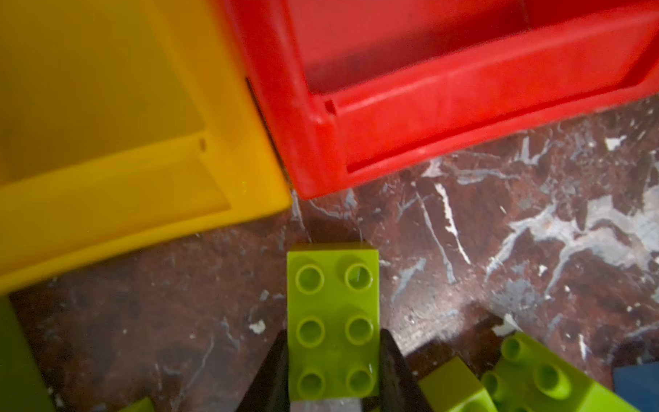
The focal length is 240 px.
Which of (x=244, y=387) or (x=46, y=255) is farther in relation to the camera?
(x=244, y=387)

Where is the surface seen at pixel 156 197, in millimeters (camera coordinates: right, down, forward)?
(-44, -2, 64)

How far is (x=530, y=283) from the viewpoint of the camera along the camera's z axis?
0.342 ft

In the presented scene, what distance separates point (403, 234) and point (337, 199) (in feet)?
0.10

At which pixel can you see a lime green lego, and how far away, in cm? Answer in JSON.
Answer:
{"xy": [333, 290], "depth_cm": 8.3}

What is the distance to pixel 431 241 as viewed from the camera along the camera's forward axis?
104 millimetres

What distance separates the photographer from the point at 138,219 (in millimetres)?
67

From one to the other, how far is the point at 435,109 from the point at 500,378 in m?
0.10

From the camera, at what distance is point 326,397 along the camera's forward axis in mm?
81

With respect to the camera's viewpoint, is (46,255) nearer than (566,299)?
Yes

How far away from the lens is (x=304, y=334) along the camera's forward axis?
0.08 meters

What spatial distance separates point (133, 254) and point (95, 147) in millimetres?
43

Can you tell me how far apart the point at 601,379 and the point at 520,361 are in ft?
0.17

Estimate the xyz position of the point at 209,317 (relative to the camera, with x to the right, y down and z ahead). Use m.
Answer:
(-0.050, 0.044, 0.103)

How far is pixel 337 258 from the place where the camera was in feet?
0.27

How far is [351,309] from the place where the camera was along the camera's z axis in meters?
0.08

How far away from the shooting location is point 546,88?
67 millimetres
